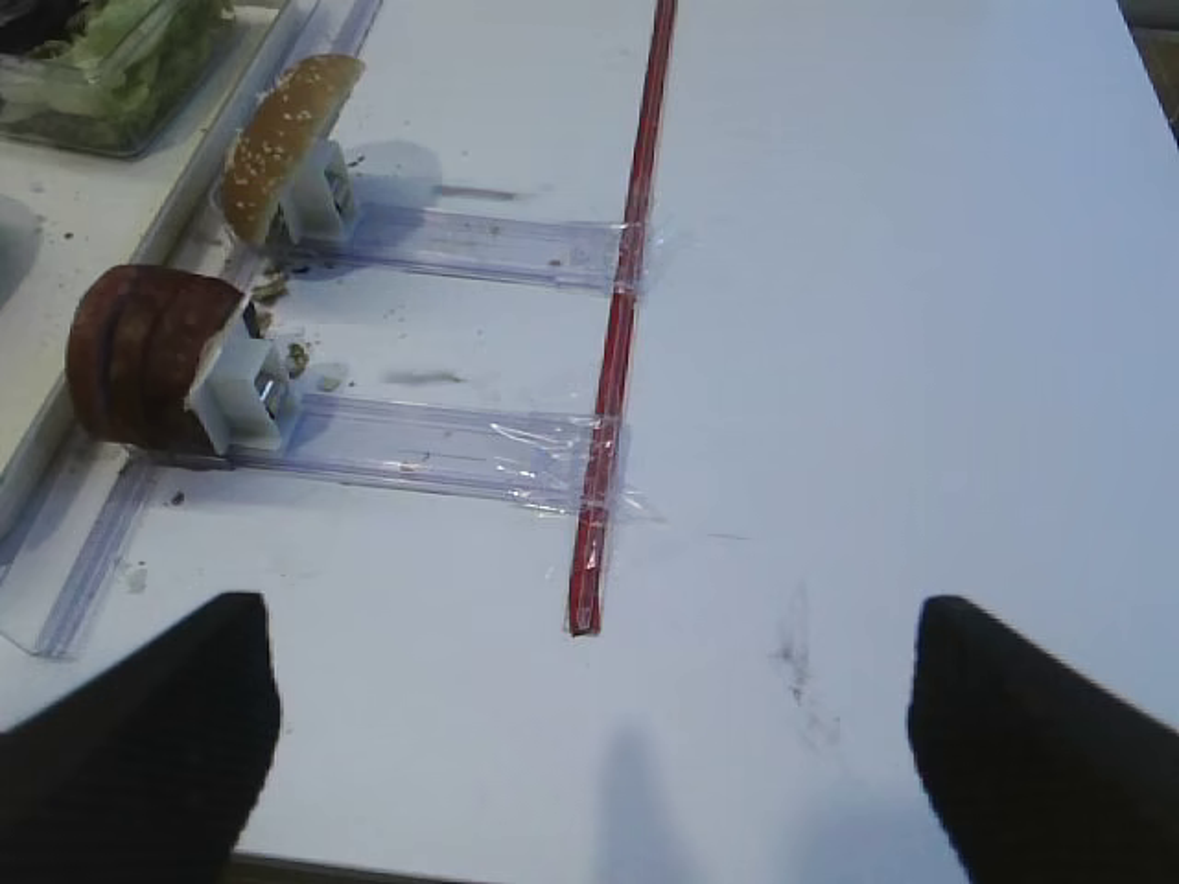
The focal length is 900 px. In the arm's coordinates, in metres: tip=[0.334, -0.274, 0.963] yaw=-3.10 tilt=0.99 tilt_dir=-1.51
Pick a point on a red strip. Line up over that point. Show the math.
Red strip: pixel (618, 332)
Going straight down, the gripper lands at: (600, 870)
Offset right in the picture ~ 0.007 m
Offset up in the picture ~ 0.202 m
Picture right, in the arm's axes = (cos(yaw), sin(yaw)) = (cos(-3.10), sin(-3.10)) = (-0.999, -0.042)
Picture up, in the arm's axes = (-sin(yaw), cos(yaw)) = (0.042, -0.999)
Move = offset right * picture right + offset up * picture up = 0.007 * (-0.999, -0.042) + 0.202 * (0.042, -0.999) = (0.001, -0.202) m
Target = tip + move = (0.334, -0.274) + (0.001, -0.202) = (0.335, -0.476) m
Distance to move = sqrt(0.001**2 + (-0.202)**2) = 0.202 m
Lined up already (within 0.02 m)? 0.202 >= 0.02, so no
